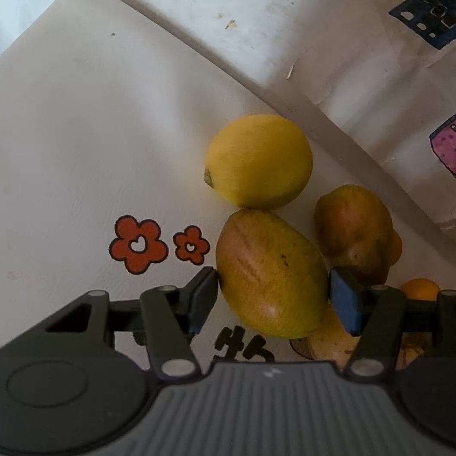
From this view, does the mango at pixel column 273, row 276 appear wider than 10 centimetres? Answer yes or no.

no

Compared to the lemon at pixel column 259, row 162, which way vertically is the mango at pixel column 273, row 276 in the image, down or up?

down

